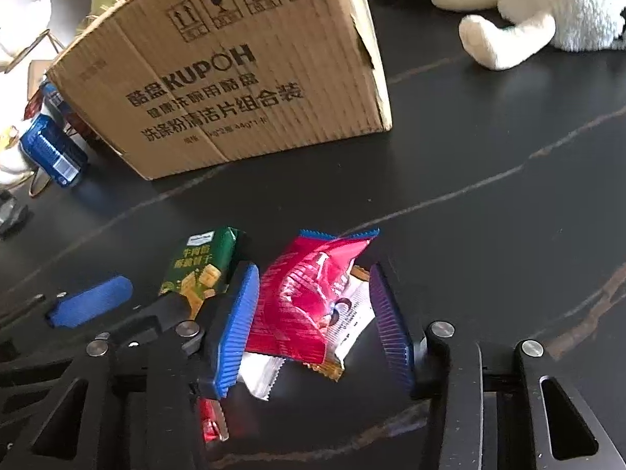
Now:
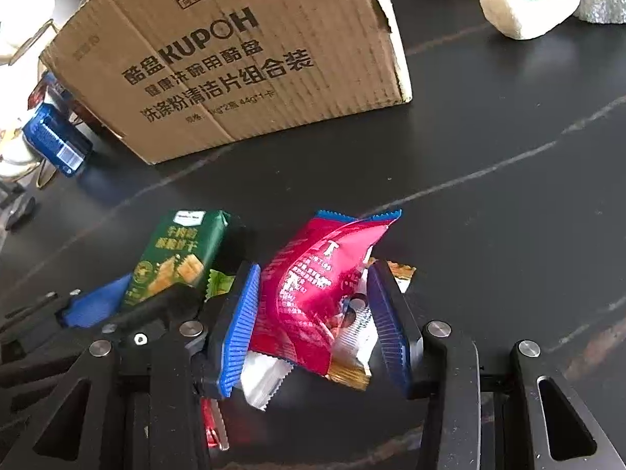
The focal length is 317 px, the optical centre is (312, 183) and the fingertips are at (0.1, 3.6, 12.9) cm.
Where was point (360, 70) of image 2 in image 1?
[345, 101]
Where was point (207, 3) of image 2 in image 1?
[209, 38]
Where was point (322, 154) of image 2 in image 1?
[309, 176]
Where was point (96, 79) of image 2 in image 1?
[100, 100]
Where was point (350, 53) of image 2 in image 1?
[336, 86]
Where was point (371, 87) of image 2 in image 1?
[354, 116]
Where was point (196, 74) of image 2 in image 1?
[196, 100]
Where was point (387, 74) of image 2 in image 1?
[369, 105]
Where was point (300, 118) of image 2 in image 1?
[290, 142]
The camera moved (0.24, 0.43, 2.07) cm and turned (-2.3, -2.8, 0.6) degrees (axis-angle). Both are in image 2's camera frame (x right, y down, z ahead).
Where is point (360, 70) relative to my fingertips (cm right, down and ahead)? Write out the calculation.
Same point in image 1: (345, 101)
Lens distortion: too large to triangulate
Depth ≈ 16.5 cm
Right of the camera ≈ 2.6 cm
Down from the camera ≈ -6.2 cm
From the fingertips = (right, down, depth) − fingertips = (2.6, -6.2, 16.5) − (0.1, 3.6, 12.9) = (2.5, -9.8, 3.6) cm
Would the fingertips close on that exact spot? no
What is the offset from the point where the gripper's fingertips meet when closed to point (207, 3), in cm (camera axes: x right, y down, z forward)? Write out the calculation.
Same point in image 1: (209, 38)
Lens distortion: too large to triangulate
Depth ≈ 13.2 cm
Right of the camera ≈ -5.2 cm
Down from the camera ≈ -8.9 cm
From the fingertips = (right, down, depth) − fingertips = (-5.2, -8.9, 13.2) − (0.1, 3.6, 12.9) = (-5.3, -12.5, 0.3) cm
Would the fingertips close on that exact spot? no
